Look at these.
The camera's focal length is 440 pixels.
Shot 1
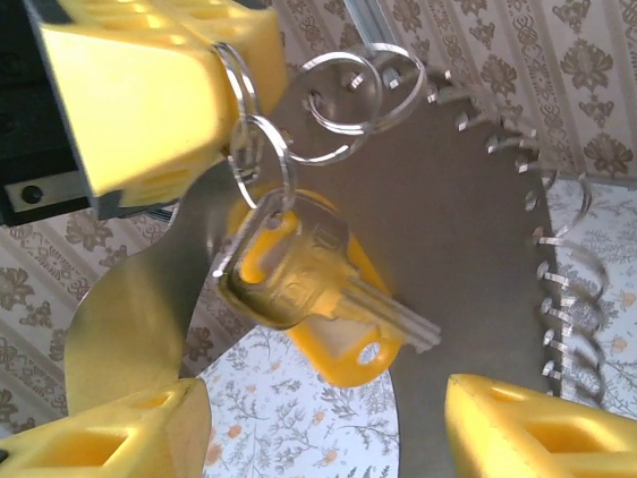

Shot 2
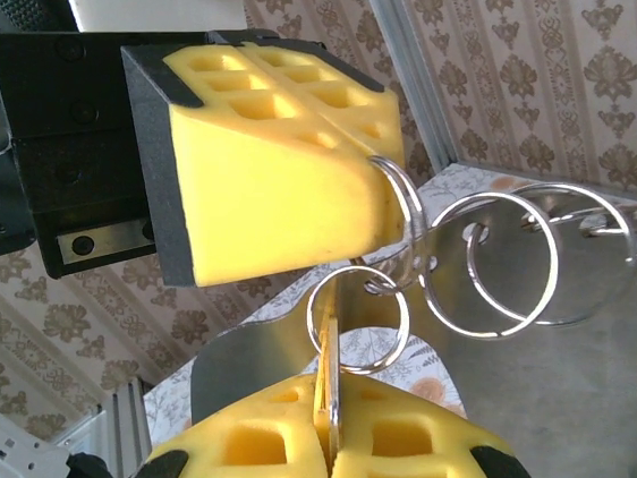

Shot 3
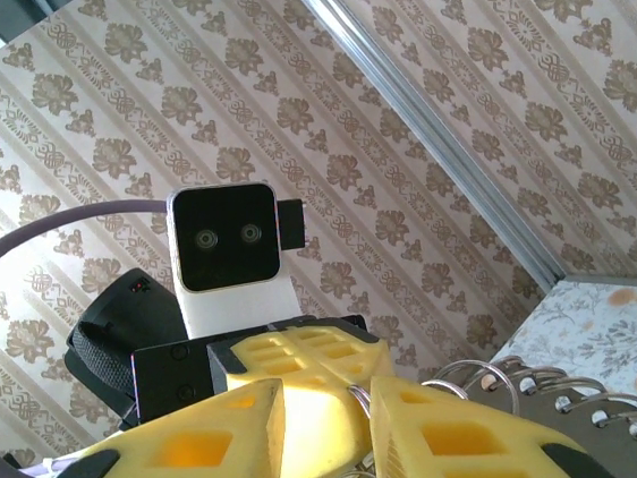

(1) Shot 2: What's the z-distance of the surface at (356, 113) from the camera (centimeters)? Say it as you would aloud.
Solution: Nine centimetres
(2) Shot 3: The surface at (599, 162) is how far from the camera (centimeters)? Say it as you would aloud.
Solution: Sixty-one centimetres
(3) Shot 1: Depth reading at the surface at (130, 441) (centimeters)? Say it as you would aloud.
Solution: Seven centimetres
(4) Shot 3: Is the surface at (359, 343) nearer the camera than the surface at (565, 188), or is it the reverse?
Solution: The surface at (359, 343)
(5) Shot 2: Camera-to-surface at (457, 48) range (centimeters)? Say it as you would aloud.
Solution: Seventy-three centimetres
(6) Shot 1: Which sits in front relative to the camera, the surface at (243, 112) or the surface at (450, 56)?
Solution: The surface at (243, 112)
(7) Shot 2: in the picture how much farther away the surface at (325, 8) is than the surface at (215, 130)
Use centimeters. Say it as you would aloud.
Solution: Sixty-seven centimetres
